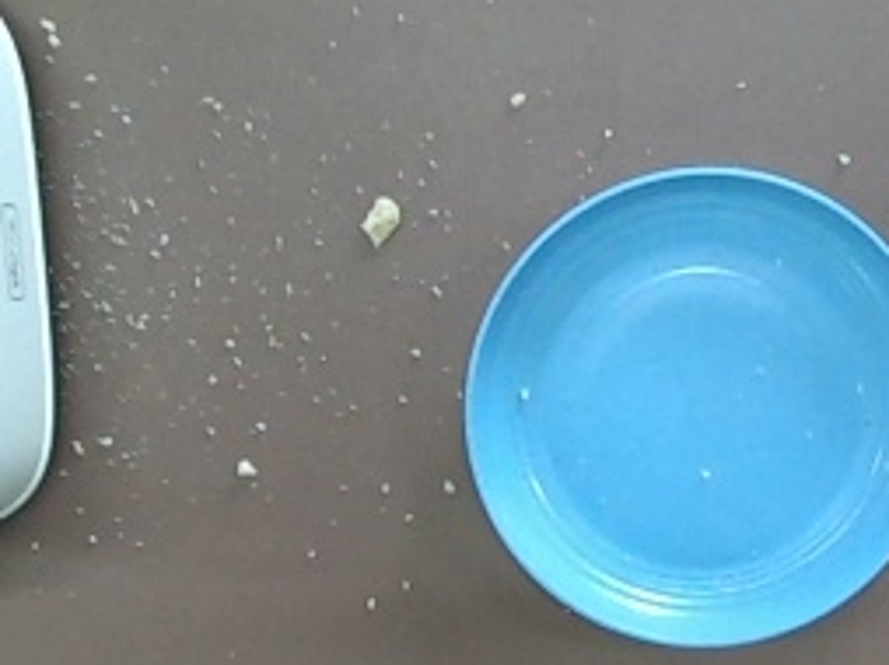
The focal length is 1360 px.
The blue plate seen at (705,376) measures 19.8 cm across.
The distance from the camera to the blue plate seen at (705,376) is 57.2 cm.
